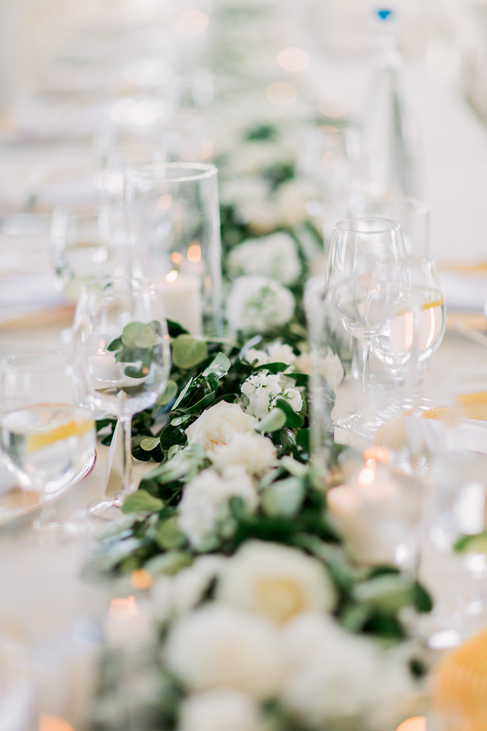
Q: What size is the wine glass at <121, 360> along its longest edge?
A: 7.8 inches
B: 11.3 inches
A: A
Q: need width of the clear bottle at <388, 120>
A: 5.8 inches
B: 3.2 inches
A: B
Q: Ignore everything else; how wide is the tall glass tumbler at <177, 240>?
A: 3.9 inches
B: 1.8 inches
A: A
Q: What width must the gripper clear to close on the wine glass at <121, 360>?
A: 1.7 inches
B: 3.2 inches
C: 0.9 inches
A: B
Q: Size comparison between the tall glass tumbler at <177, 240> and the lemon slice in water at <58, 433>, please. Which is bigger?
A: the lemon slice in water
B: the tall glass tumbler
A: B
